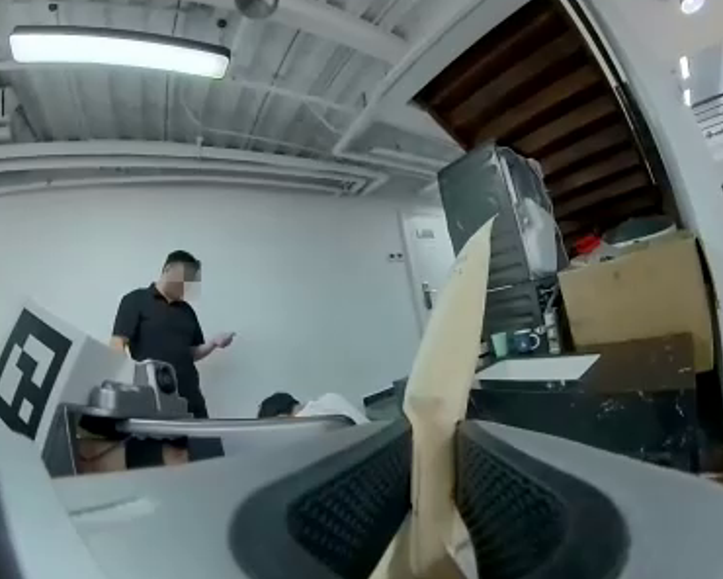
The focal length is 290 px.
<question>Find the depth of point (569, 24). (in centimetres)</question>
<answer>Looks like 109.5 centimetres.</answer>
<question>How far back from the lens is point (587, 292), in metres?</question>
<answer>Estimated at 0.867 metres.</answer>
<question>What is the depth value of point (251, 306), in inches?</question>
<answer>About 97.8 inches from the camera.</answer>
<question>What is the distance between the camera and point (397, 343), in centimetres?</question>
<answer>The camera is 308.8 centimetres from point (397, 343).</answer>
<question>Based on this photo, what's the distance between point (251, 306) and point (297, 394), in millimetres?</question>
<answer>Around 822 millimetres.</answer>
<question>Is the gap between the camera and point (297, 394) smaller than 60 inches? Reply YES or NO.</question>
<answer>NO</answer>
